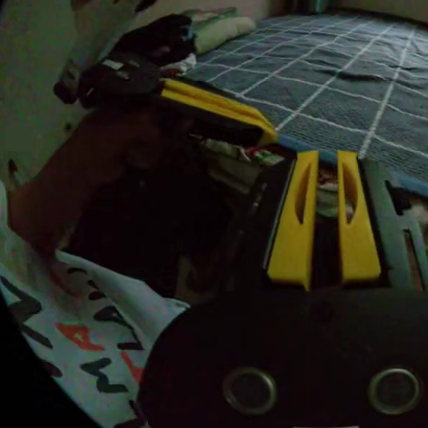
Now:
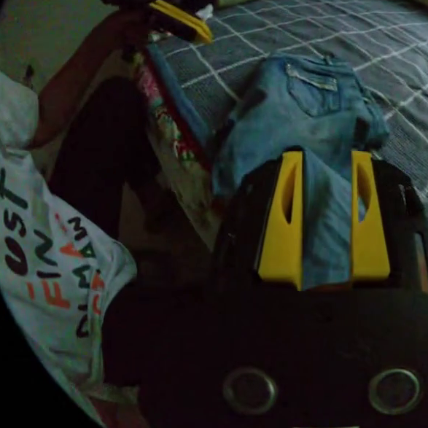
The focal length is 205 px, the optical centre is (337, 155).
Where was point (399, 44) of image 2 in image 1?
[363, 42]
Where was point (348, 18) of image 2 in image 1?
[312, 36]
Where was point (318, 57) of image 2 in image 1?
[314, 65]
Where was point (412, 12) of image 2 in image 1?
[353, 18]
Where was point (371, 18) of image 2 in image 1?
[329, 31]
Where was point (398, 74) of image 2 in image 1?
[377, 61]
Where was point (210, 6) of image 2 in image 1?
[192, 54]
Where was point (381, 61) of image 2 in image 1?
[360, 56]
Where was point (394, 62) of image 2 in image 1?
[369, 54]
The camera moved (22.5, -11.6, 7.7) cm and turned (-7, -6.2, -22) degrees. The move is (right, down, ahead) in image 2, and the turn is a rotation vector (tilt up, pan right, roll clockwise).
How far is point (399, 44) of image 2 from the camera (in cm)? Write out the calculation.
Same point in image 1: (363, 42)
Lens distortion: too large to triangulate
Depth by eye ≈ 95.1 cm
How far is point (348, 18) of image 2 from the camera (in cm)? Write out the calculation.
Same point in image 1: (312, 36)
Lens distortion: too large to triangulate
Depth by eye ≈ 101.2 cm
